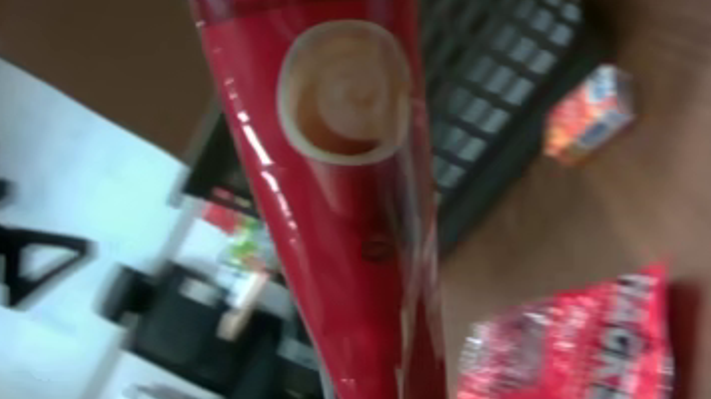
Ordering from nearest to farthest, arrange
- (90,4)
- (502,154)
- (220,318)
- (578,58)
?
(578,58) → (502,154) → (90,4) → (220,318)

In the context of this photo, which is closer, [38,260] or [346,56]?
[346,56]

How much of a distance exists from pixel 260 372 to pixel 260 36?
2.69 meters

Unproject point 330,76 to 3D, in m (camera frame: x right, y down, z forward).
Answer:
(-0.003, -0.014, 0.076)

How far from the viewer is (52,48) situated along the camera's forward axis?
2.988 feet

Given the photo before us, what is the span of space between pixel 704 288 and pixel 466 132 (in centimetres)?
30.2

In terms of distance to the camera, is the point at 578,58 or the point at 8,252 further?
the point at 578,58

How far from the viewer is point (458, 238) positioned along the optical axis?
681 mm

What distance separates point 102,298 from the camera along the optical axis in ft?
9.72

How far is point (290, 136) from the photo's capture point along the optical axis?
77 mm

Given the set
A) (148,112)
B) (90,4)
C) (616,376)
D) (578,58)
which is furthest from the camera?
(148,112)

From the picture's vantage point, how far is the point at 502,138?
2.016 feet

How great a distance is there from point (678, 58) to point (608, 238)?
150 mm

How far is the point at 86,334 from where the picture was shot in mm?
3048

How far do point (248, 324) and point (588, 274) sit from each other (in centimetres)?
242.5

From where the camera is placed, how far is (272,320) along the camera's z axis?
9.041 ft

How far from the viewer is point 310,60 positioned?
0.248 ft

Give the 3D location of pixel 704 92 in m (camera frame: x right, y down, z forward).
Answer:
(0.236, -0.072, 0.427)

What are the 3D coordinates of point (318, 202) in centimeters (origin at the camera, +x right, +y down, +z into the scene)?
(-0.4, 0.0, 7.9)

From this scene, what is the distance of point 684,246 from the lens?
37.5 centimetres

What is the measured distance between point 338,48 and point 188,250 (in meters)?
2.88

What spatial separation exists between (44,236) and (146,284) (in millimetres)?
2491

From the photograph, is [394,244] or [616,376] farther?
[616,376]
